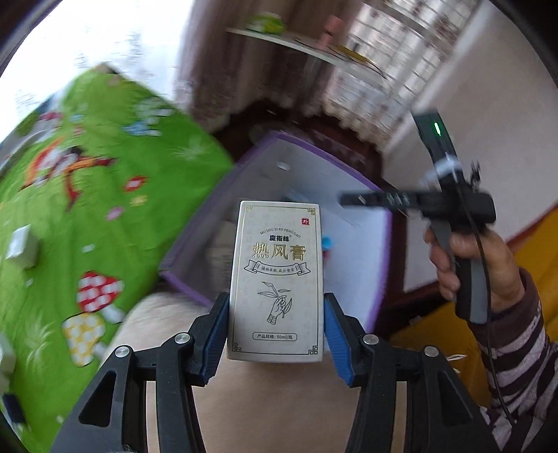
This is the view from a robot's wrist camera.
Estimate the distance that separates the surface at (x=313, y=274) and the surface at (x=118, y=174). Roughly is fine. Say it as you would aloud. Twenty-nine centimetres
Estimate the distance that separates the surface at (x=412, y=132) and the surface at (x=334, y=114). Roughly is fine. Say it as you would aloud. Sixty-one centimetres
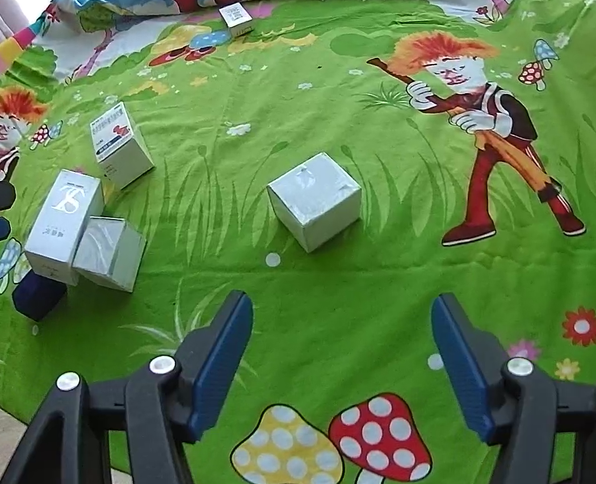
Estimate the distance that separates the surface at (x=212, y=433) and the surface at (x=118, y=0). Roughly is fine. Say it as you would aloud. Sixty-two centimetres
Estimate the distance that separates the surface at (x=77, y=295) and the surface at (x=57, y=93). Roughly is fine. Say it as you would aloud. Thirty-five centimetres
